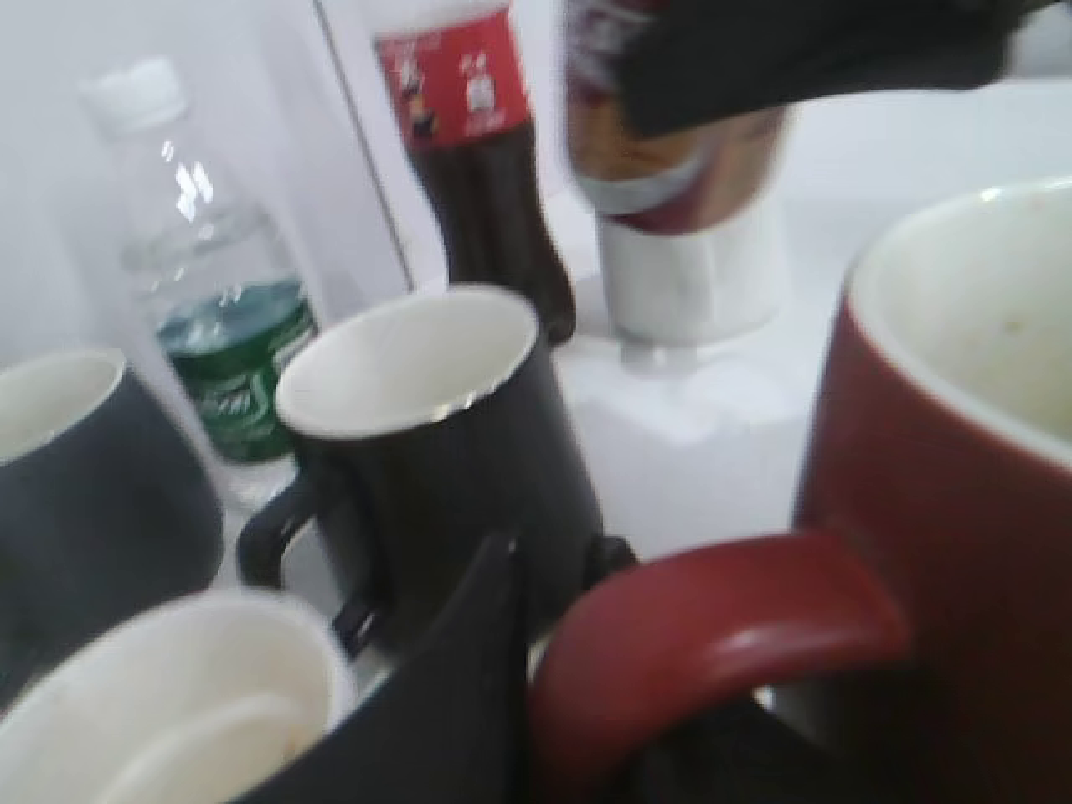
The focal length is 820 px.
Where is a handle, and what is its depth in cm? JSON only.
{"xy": [687, 632], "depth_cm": 6.6}
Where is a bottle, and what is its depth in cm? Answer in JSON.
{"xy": [206, 258], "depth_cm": 26.3}
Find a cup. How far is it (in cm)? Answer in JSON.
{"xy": [195, 699], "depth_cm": 16.3}
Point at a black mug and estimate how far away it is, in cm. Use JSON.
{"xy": [453, 369], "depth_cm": 25.3}
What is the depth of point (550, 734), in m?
0.07
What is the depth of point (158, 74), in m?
0.24
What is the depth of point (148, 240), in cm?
26.1
